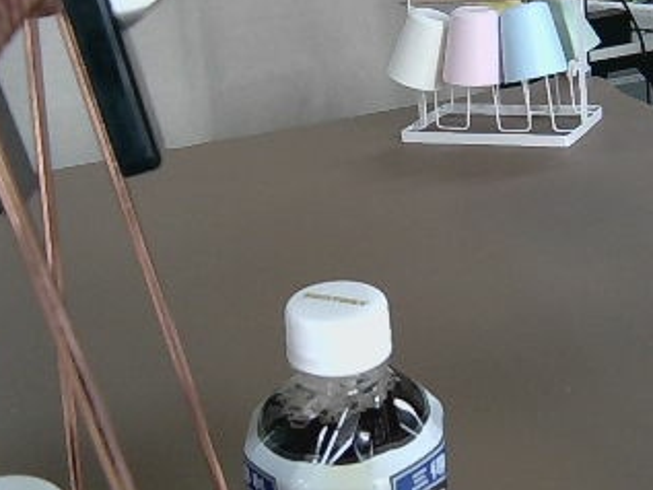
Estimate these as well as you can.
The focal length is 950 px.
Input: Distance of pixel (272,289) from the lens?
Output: 84.2 cm
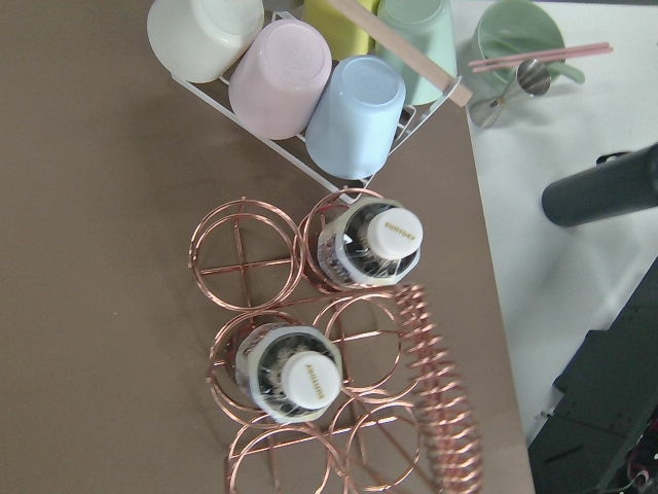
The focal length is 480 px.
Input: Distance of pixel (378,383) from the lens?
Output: 49.0 cm
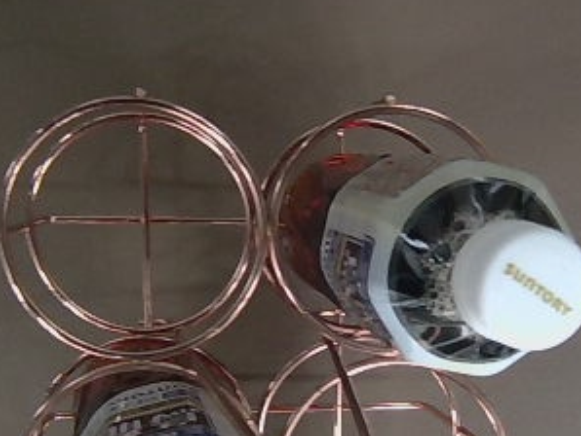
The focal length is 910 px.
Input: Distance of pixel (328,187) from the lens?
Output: 35.4 cm
